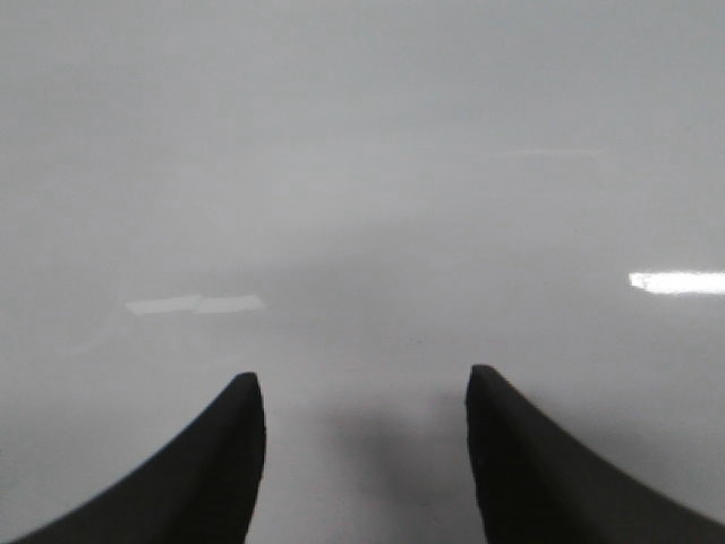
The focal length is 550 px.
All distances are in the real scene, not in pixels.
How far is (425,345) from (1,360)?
170 mm

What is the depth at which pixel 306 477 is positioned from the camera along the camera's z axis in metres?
0.186

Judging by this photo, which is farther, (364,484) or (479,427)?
(364,484)

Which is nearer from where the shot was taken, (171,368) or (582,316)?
(582,316)

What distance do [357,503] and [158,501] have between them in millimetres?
123

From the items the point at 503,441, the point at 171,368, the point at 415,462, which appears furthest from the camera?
the point at 171,368

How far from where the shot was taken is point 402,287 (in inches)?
7.16

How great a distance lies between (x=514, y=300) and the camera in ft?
0.591

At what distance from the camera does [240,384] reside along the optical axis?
0.109m

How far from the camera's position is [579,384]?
17.8 cm

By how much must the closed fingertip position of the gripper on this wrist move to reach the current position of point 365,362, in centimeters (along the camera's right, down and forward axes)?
(-0.1, 0.2, 6.6)

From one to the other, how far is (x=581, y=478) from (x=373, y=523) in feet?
0.398

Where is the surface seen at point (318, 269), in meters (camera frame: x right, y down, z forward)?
(-0.016, 0.003, 0.187)

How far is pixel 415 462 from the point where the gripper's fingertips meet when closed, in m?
0.071

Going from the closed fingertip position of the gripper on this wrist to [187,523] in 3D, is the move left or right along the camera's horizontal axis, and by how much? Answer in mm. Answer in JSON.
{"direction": "left", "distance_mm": 23}

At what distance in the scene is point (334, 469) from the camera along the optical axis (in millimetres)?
183

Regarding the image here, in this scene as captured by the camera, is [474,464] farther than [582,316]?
No

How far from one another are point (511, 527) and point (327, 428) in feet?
0.337

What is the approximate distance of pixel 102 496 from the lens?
7.1cm

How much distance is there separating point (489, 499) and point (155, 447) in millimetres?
145

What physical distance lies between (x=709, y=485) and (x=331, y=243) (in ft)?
0.459

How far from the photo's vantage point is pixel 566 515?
67mm

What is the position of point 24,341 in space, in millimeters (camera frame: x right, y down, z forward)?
(-133, 32, 217)

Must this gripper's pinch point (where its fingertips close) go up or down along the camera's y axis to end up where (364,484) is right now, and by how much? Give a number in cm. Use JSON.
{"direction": "down", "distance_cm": 4.1}

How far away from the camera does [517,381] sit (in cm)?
17.9

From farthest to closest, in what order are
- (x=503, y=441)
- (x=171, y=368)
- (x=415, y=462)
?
1. (x=171, y=368)
2. (x=415, y=462)
3. (x=503, y=441)

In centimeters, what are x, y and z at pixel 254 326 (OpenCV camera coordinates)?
(-3.9, 2.3, 19.3)
